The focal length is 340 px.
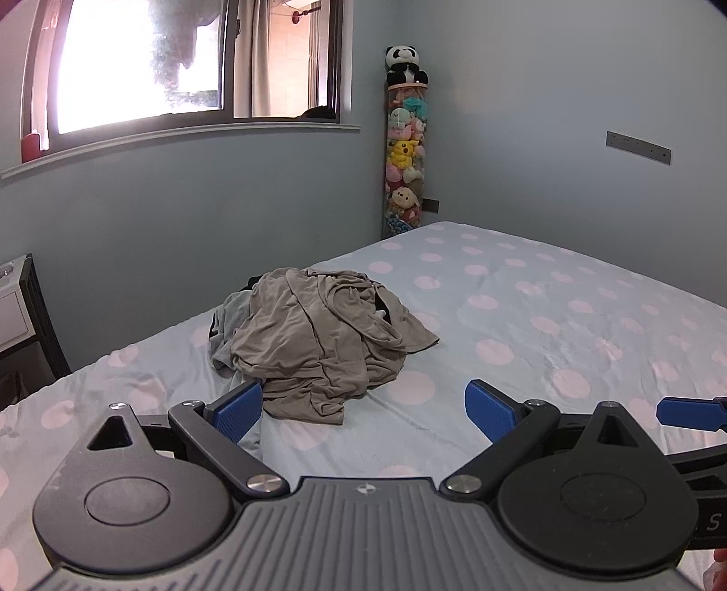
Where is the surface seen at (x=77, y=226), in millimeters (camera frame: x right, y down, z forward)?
(-1042, -290, 877)

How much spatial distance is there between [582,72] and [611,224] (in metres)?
0.924

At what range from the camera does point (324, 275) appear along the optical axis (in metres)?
0.614

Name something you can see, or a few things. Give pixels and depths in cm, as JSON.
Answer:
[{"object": "bed", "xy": [545, 318], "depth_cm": 67.1}]

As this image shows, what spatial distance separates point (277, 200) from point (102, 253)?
34.19 inches

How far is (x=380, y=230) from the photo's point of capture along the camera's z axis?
2303 millimetres

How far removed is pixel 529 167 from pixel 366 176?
1.000 metres

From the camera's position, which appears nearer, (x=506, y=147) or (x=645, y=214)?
(x=645, y=214)

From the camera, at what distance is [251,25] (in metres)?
1.955

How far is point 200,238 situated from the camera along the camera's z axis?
1.314 meters

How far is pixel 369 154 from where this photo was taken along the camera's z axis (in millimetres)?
1983

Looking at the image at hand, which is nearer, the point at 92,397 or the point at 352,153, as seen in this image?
the point at 92,397

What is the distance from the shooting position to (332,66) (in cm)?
167.3

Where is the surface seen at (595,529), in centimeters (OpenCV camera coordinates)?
(4.1, 4.0, 4.0)

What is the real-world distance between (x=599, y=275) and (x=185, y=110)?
181.1 centimetres

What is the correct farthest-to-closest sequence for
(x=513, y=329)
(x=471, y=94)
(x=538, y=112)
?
1. (x=471, y=94)
2. (x=538, y=112)
3. (x=513, y=329)

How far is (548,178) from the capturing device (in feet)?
5.472

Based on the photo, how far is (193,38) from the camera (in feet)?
3.643
